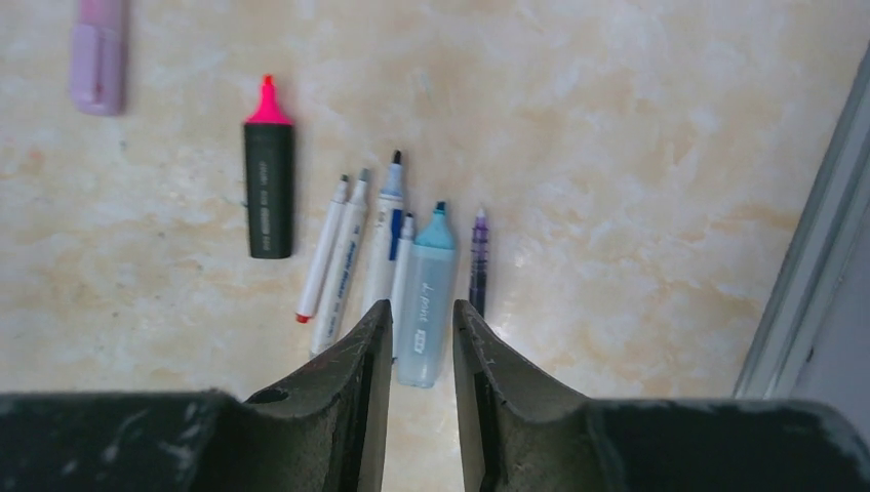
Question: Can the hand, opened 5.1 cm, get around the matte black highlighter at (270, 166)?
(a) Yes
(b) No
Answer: a

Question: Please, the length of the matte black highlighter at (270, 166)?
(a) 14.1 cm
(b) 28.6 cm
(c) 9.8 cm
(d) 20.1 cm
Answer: c

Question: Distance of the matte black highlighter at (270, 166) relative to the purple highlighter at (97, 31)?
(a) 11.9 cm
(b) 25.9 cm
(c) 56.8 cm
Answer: a

